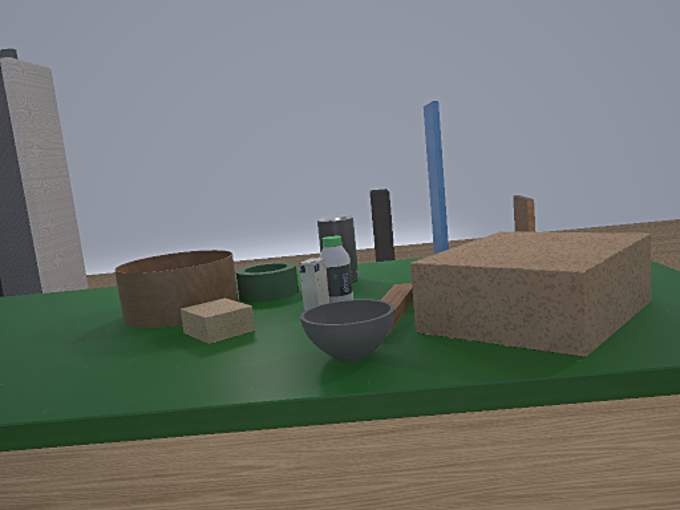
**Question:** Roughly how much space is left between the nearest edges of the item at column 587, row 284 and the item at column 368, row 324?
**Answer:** 50 millimeters

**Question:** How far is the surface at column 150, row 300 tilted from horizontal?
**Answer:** 89°

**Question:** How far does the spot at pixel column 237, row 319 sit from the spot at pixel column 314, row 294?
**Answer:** 125 millimeters

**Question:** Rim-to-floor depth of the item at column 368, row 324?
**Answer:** 50 millimeters

